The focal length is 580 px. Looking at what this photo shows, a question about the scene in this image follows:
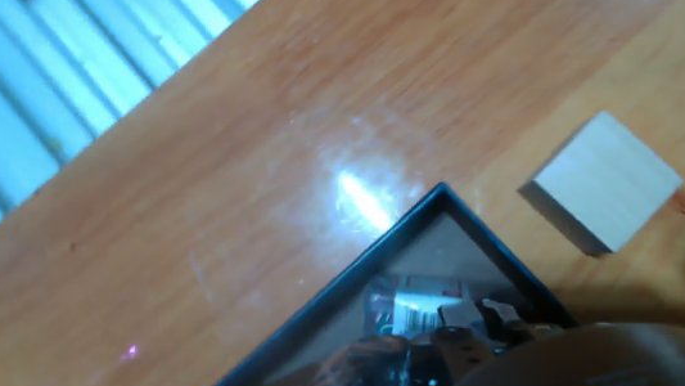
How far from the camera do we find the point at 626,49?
0.324m

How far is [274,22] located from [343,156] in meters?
0.092

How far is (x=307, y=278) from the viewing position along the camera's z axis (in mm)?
334

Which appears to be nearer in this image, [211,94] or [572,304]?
[572,304]

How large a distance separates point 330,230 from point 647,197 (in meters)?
0.166

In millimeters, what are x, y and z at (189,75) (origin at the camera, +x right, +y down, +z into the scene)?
(-92, -71, 355)

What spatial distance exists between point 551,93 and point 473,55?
5.0 centimetres

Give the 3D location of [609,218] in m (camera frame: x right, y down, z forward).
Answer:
(0.126, 0.012, 0.269)

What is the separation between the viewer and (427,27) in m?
0.340

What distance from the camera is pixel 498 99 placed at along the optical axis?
0.331 meters

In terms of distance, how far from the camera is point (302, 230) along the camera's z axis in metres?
0.337

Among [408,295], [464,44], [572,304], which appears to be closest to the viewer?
[408,295]

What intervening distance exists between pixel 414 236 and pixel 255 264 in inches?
3.67

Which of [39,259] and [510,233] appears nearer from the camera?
[510,233]

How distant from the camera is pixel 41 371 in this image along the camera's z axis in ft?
1.138

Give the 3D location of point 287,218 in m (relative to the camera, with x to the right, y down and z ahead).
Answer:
(-0.032, 0.015, 0.339)

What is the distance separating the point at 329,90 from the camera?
1.127 ft

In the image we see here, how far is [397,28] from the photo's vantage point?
1.122 ft

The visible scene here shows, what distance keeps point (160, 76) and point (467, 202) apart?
198 mm

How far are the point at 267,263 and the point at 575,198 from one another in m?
0.171

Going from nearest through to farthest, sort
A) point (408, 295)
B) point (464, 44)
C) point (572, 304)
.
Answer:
point (408, 295) < point (572, 304) < point (464, 44)

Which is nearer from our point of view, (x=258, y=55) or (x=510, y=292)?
(x=510, y=292)

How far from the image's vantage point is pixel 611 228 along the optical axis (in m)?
0.268
